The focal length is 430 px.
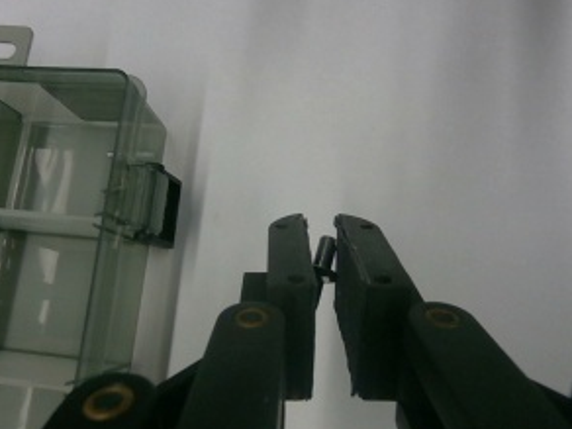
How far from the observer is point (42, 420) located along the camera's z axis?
0.512ft

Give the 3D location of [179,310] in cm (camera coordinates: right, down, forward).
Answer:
(-4.1, 3.7, 16.2)

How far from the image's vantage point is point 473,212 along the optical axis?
162 mm

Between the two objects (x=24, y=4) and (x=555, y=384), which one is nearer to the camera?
(x=555, y=384)

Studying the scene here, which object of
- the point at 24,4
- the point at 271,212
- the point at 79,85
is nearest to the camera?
the point at 79,85

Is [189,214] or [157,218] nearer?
[157,218]

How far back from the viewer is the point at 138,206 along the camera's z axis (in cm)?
13.9

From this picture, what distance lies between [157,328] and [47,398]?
4.8cm

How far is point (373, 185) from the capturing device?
0.166m

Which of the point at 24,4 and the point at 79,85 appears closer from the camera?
the point at 79,85

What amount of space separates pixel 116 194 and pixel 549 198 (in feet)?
0.509

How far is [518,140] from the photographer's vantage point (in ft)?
0.544

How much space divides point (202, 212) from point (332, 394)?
0.084m

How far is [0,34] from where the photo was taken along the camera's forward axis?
151mm

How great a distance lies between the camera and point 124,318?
148mm

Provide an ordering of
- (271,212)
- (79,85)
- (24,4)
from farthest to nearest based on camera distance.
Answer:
(24,4) > (271,212) > (79,85)

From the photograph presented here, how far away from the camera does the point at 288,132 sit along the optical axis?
0.568 ft

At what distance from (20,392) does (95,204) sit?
3.00 inches

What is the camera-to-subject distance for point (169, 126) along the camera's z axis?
178 millimetres

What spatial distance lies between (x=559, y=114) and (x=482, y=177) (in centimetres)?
4.0

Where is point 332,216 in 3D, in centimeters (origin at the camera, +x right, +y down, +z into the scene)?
(1.8, 0.1, 16.5)

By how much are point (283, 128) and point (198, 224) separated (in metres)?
0.051

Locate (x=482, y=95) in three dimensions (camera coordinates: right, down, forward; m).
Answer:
(0.079, -0.048, 0.170)
